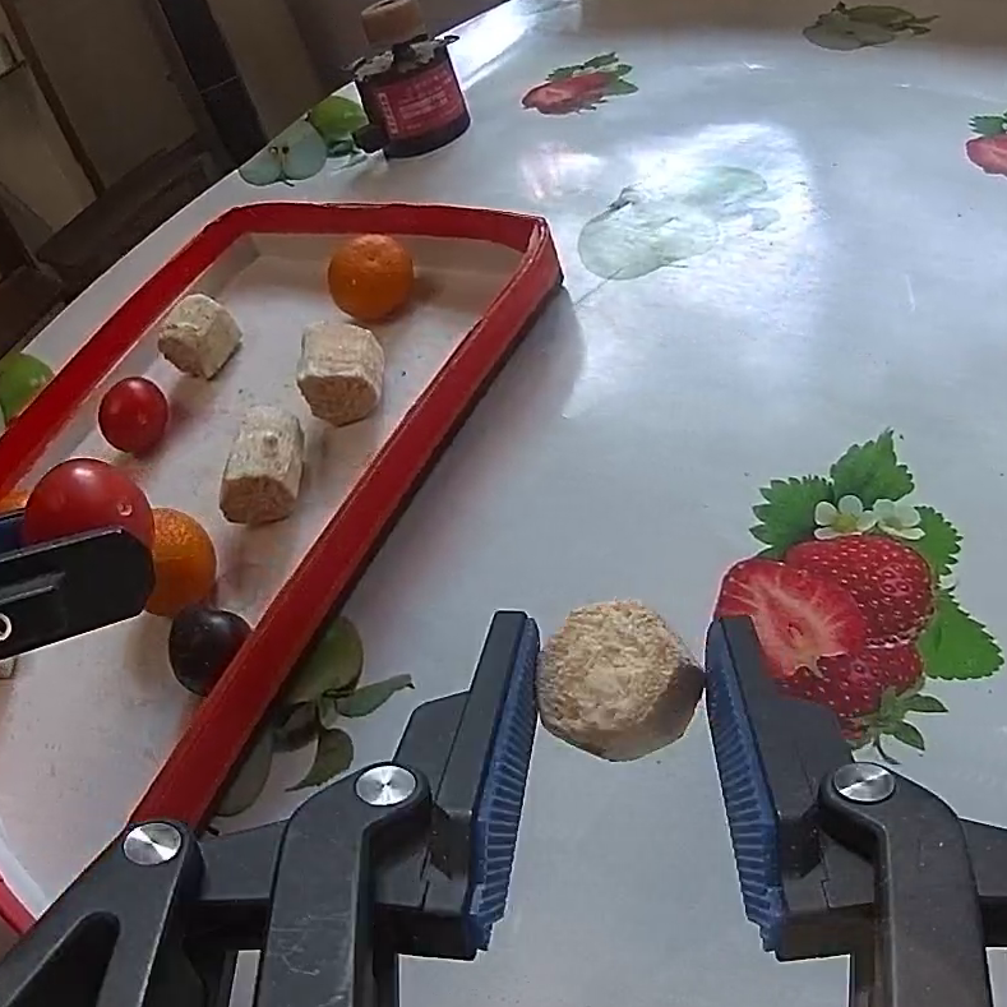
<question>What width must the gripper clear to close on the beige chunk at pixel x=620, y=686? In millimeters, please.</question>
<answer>About 25mm.</answer>
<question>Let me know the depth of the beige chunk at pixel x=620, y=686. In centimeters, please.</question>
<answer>The camera is 11.2cm from the beige chunk at pixel x=620, y=686.</answer>
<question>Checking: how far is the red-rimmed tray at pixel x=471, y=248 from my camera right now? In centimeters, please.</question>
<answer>It's roughly 31.8cm from the lens.</answer>
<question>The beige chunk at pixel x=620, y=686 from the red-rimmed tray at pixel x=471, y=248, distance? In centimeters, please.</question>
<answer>24.4cm</answer>
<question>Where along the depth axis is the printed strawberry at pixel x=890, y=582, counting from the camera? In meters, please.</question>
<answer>Around 0.196m.</answer>
